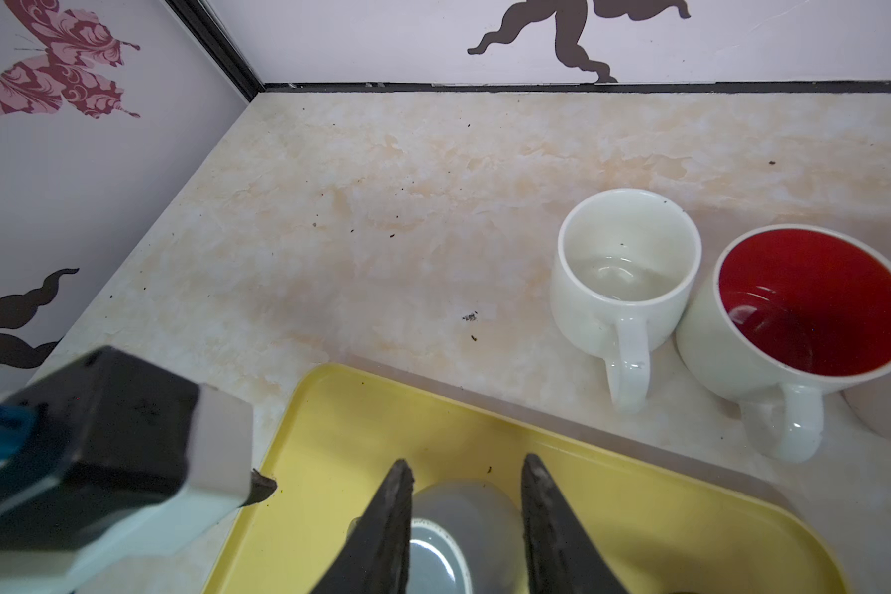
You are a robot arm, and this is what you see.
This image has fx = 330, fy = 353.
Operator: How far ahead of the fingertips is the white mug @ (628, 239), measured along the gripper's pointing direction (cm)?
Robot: 19.2 cm
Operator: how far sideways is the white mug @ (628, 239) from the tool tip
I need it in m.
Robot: 0.127 m to the right
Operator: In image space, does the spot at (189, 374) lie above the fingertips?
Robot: yes
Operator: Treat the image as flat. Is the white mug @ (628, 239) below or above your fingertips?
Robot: above
